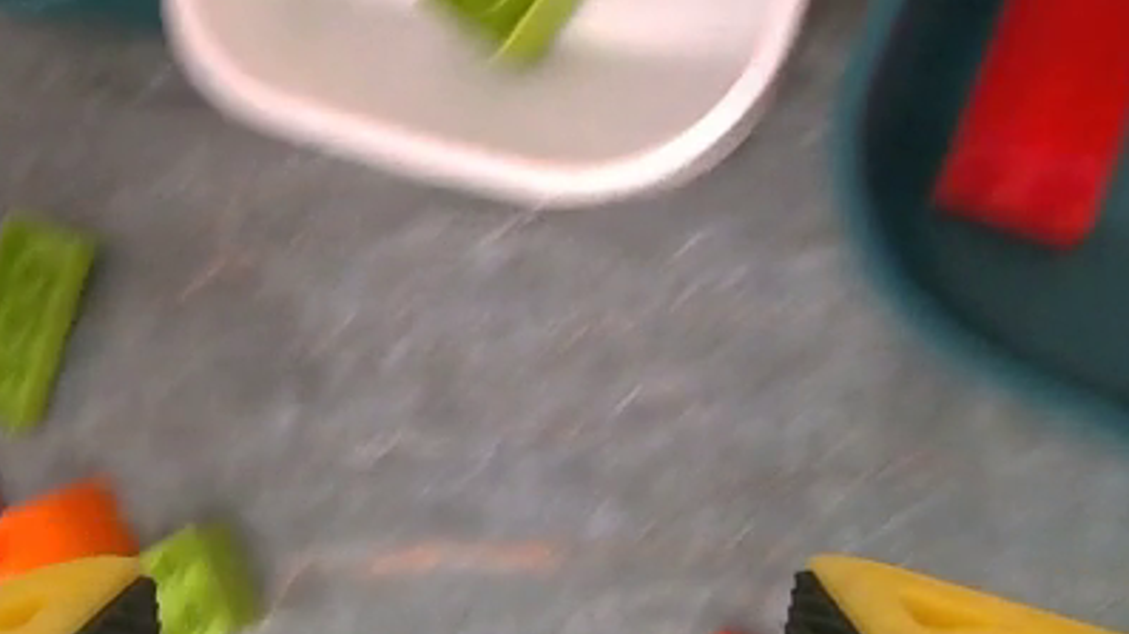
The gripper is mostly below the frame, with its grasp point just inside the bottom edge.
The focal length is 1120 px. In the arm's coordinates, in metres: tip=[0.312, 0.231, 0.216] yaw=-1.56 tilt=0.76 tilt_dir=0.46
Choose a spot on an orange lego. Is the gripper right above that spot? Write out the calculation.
Orange lego: at (75, 524)
Spot straight below the gripper: (778, 490)
Offset right in the picture ≈ -0.200 m
Offset up in the picture ≈ -0.013 m
Picture right, in the arm's axes = (cos(yaw), sin(yaw)) = (cos(-1.56), sin(-1.56)) = (0.011, -1.000)
Picture up, in the arm's axes = (-sin(yaw), cos(yaw)) = (1.000, 0.011)
Move = offset right × picture right + offset up × picture up = -0.200 × (0.011, -1.000) + (-0.013) × (1.000, 0.011) = (-0.015, 0.200) m
Target = tip + move = (0.312, 0.231) + (-0.015, 0.200) = (0.297, 0.431) m
Length of the move = √((-0.015)² + 0.200²) = 0.201 m
Lined up (within 0.02 m)? 0.201 ≥ 0.02, so no
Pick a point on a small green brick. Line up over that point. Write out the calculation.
Small green brick: at (7, 371)
Spot straight below the gripper: (778, 490)
Offset right in the picture ≈ -0.239 m
Offset up in the picture ≈ 0.034 m
Picture right, in the arm's axes = (cos(yaw), sin(yaw)) = (cos(-1.56), sin(-1.56)) = (0.011, -1.000)
Picture up, in the arm's axes = (-sin(yaw), cos(yaw)) = (1.000, 0.011)
Move = offset right × picture right + offset up × picture up = -0.239 × (0.011, -1.000) + 0.034 × (1.000, 0.011) = (0.031, 0.239) m
Target = tip + move = (0.312, 0.231) + (0.031, 0.239) = (0.343, 0.470) m
Length of the move = √(0.031² + 0.239²) = 0.241 m
Lined up to begin with (within 0.02 m)? 0.241 ≥ 0.02, so no
